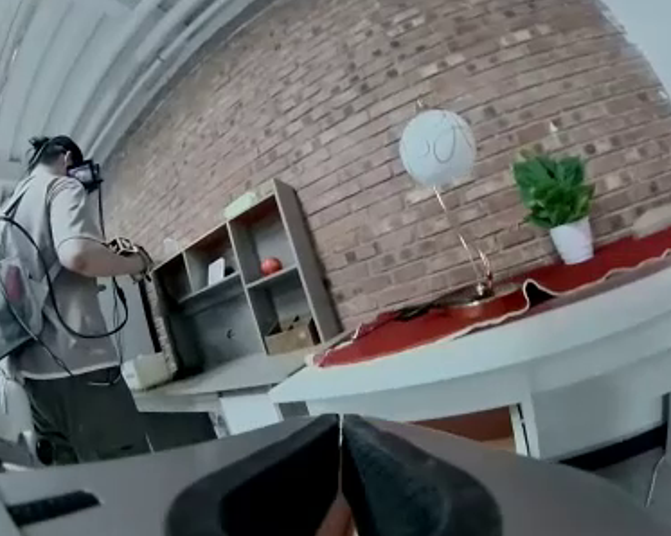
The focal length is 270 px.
Which is the more distant of the surface at (268,171) and the surface at (198,457)? -> the surface at (268,171)
Distance of the surface at (497,256) from the lens in centimeters? -> 77.5 centimetres
Looking at this photo, what's the depth of the surface at (337,214) in centimeters? -> 99.8 centimetres
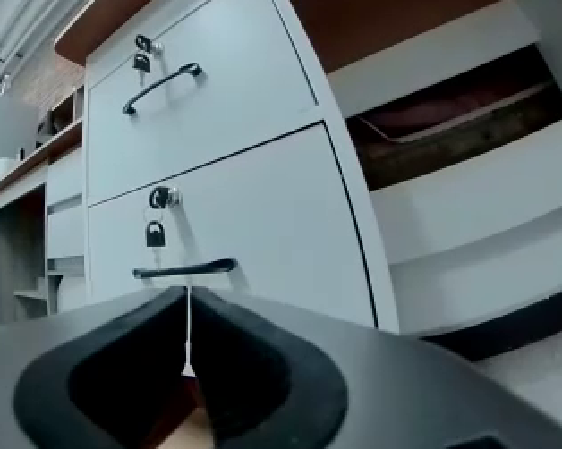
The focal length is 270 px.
Which is the more distant of the surface at (27,18) and the surface at (387,118)? -> the surface at (27,18)
Distance of the surface at (228,224) from the lens in centimeters? -> 22.3 centimetres
Looking at this photo, what's the depth of the surface at (167,20) in centimeters? -> 24.6 centimetres
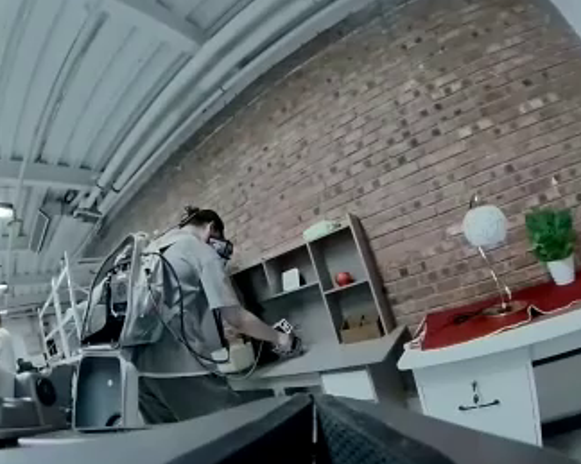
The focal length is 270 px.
Which is the more distant of the surface at (167,156) and the surface at (422,310)? -> the surface at (167,156)
Distance of the surface at (492,255) from the lens in centimeters? -> 101.2 centimetres
Looking at this photo, what's the depth of the surface at (339,18) in centimeters? -> 151.4 centimetres
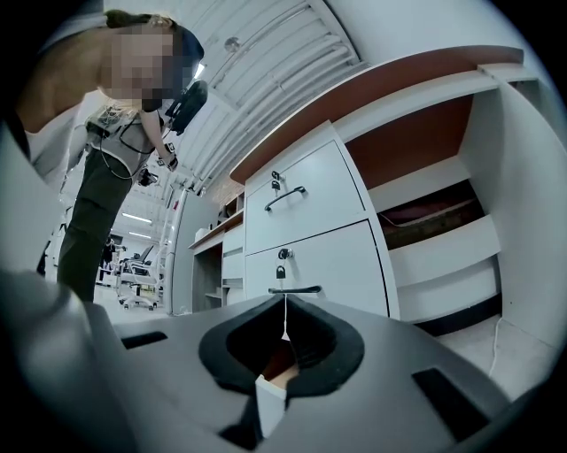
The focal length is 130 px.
Which is the more distant of the surface at (361,164) and the surface at (353,275)? -> the surface at (361,164)
Distance of the surface at (367,238) from the lens in centimeters? -> 17.3 centimetres
Looking at this photo, what's the depth of the surface at (230,197) in centimeters? -> 186.1 centimetres
